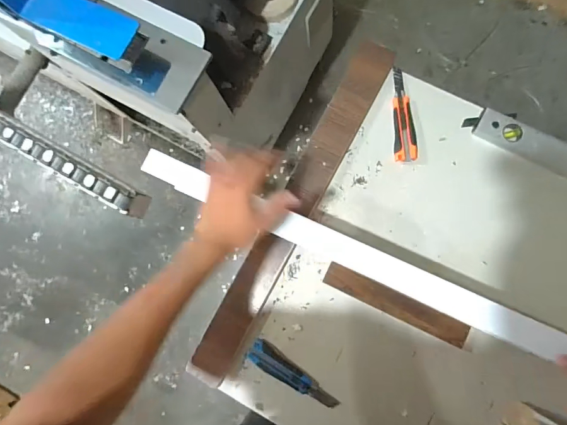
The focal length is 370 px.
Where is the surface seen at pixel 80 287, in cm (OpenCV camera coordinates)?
(-82.6, 30.6, 155.9)

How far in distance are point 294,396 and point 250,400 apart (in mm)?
82

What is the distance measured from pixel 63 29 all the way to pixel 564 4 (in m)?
1.648

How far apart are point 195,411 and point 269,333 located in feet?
3.016

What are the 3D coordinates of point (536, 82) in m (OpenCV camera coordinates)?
(0.960, -0.490, 1.388)

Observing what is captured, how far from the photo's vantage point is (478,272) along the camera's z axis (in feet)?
2.207

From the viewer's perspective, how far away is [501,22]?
1408 mm

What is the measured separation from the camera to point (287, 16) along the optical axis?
1024 mm

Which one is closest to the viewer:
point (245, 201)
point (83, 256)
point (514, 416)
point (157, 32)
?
point (245, 201)

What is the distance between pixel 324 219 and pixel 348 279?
0.119 metres

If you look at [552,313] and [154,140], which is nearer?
[552,313]

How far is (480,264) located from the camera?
66.9 centimetres

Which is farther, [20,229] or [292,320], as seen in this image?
[20,229]

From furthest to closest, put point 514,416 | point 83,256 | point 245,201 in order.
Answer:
point 83,256 > point 514,416 > point 245,201

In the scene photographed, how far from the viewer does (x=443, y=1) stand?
1478mm

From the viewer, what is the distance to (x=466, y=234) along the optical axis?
676mm

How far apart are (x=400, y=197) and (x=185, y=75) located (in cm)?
48.1

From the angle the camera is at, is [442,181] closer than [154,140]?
Yes

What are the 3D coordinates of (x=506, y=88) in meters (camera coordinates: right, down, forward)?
(0.867, -0.480, 1.423)

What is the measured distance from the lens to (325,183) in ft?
2.323

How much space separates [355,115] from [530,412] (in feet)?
1.878

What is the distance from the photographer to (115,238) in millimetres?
1561

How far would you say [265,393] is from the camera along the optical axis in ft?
2.229
